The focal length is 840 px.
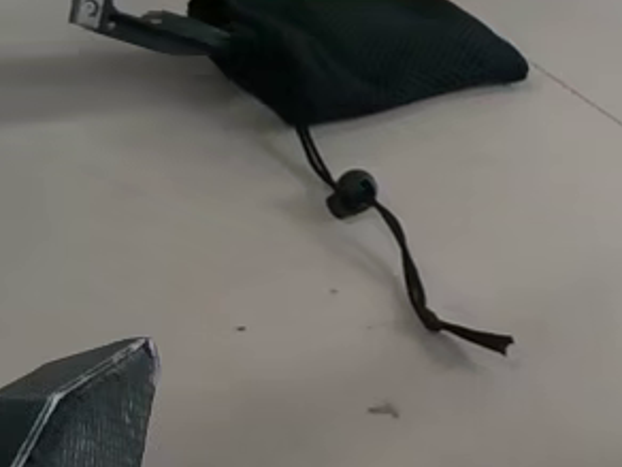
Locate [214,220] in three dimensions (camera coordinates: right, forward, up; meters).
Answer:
(-0.033, 0.294, 0.004)

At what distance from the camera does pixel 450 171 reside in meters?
0.341

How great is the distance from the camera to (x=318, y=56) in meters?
0.357

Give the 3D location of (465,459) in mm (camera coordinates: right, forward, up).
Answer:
(41, 216, -60)

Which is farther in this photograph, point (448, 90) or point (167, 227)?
point (448, 90)

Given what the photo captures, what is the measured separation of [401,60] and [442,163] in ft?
0.203

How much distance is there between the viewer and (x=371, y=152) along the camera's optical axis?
1.127 ft

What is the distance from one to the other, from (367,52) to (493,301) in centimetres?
14.9

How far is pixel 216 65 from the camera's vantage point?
1.231 feet

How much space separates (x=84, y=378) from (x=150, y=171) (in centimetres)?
23.7

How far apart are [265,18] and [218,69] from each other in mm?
35

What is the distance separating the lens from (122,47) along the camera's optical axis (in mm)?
389

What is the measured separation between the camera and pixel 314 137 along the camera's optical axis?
0.345 metres

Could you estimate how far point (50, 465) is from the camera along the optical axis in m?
0.072

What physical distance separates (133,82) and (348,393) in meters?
0.193

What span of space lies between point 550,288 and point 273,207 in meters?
0.102

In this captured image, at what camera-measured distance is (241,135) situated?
1.121ft

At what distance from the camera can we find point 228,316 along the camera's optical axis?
254mm

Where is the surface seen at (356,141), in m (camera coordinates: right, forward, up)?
(0.020, 0.350, 0.037)
